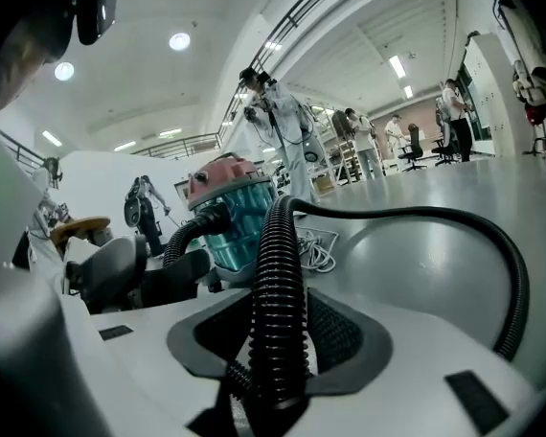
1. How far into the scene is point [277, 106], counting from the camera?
111.5 cm
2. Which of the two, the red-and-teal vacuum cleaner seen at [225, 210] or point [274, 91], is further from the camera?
Point [274, 91]
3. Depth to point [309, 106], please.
216.3 cm
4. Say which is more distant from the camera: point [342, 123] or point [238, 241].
Point [342, 123]
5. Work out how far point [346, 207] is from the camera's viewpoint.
92.8 cm
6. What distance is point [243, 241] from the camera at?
43.2 cm
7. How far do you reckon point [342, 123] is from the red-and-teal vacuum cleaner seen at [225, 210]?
276.5 cm
